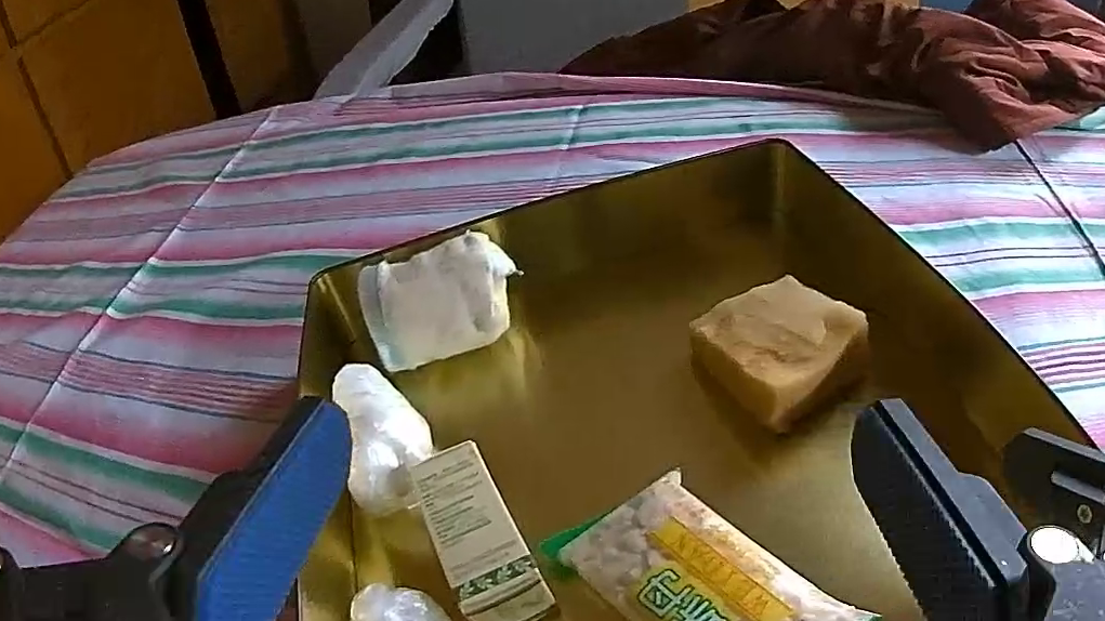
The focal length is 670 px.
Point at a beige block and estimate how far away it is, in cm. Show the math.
Position in the image: (781, 348)
Edge pixels: (719, 389), (852, 306)
Span in pixels = √((852 - 719)² + (389 - 306)²) = 157 px
Real span ≈ 7.0 cm
Depth = focal length · real span / span in pixels = 670 · 7.0 / 157 = 29.9 cm
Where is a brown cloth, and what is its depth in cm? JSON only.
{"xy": [907, 53], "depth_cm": 46.8}
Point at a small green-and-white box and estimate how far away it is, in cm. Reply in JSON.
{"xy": [485, 539], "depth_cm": 21.3}
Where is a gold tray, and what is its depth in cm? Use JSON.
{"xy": [658, 237], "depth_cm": 38.5}
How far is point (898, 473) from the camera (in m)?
0.091
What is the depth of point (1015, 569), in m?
0.063
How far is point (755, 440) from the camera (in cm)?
27.5
